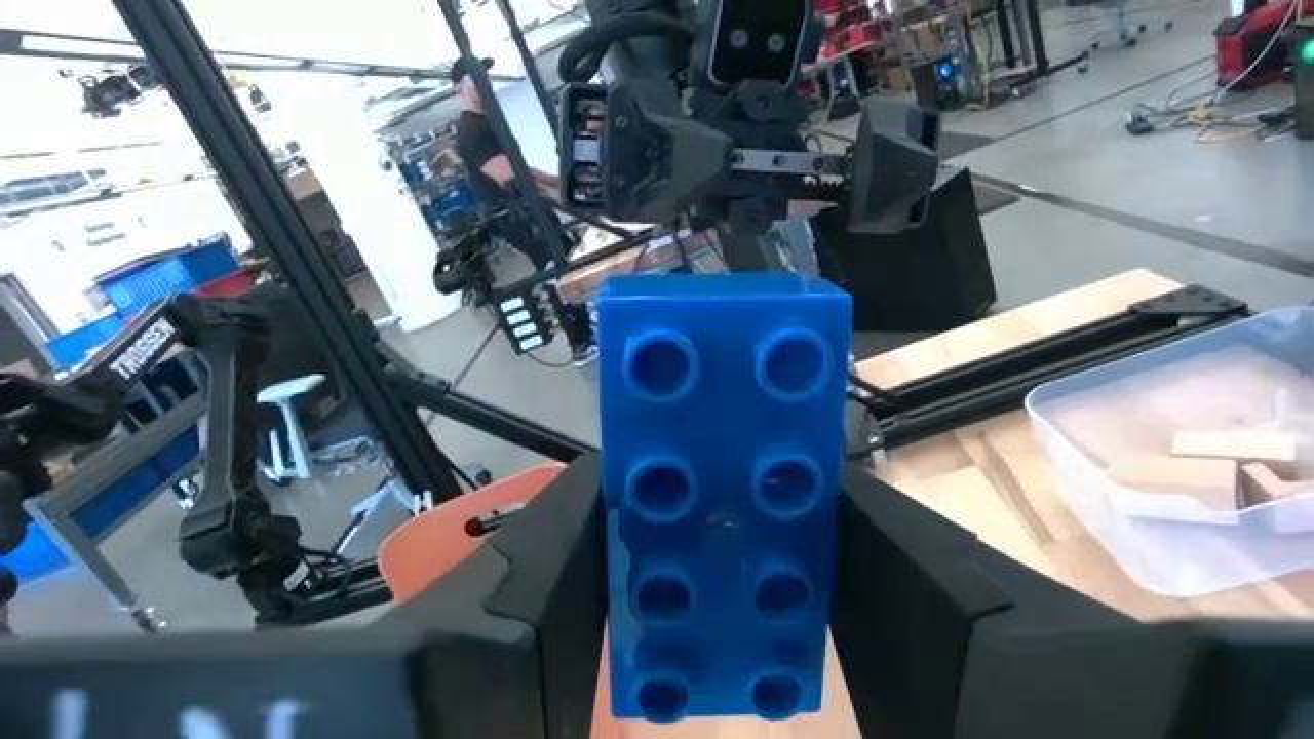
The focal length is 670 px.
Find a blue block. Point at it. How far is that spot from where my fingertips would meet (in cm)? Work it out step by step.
Where the fingertips would meet: at (717, 476), depth ≈ 10.9 cm
Blue block: at (723, 345), depth ≈ 8.2 cm
Forward = object depth - fingertip depth = 8.2 - 10.9 = -2.7 cm
Right of the fingertips ≈ -0.2 cm
Down from the fingertips ≈ -2.1 cm
Straight-line distance = √(forward² + right² + down²) = √((-2.7)² + (-0.2)² + (-2.1)²) = 3.4 cm
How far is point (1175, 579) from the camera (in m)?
0.37
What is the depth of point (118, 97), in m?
4.16
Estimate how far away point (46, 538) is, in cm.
284.2
